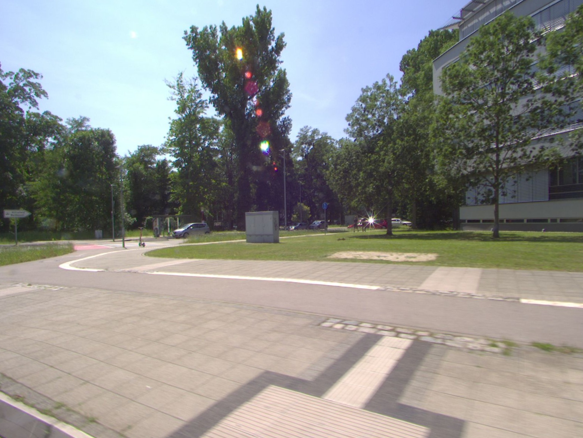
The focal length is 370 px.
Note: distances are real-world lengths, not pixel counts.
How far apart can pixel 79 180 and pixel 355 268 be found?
41200 mm

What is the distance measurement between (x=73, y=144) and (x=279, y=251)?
39.9 meters

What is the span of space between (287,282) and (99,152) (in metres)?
42.0

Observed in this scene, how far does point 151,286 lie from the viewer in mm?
7361

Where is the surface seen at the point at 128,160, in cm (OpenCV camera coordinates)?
(-2724, -933, 6142)

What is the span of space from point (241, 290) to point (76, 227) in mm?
45126

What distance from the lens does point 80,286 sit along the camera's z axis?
302 inches

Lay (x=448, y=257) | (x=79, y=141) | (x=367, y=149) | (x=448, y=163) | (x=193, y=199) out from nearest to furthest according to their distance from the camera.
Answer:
(x=448, y=257), (x=448, y=163), (x=367, y=149), (x=79, y=141), (x=193, y=199)

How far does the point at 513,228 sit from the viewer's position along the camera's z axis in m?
28.3

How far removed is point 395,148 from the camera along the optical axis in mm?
23273

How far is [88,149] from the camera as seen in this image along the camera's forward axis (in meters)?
43.2

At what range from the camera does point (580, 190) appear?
23.9 m

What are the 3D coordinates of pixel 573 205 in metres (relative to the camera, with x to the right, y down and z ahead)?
(18.44, -0.82, 24.15)

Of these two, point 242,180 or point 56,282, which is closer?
point 56,282

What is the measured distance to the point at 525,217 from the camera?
89.4ft

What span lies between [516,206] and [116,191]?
41.7 m

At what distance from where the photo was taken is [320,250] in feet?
41.4

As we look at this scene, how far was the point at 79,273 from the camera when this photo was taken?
9818 mm

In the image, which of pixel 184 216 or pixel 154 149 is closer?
pixel 184 216

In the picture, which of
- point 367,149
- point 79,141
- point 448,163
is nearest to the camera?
point 448,163

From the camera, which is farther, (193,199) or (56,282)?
(193,199)

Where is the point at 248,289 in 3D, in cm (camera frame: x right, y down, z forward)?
(-79, 123, 664)

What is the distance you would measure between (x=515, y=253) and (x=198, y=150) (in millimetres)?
45357
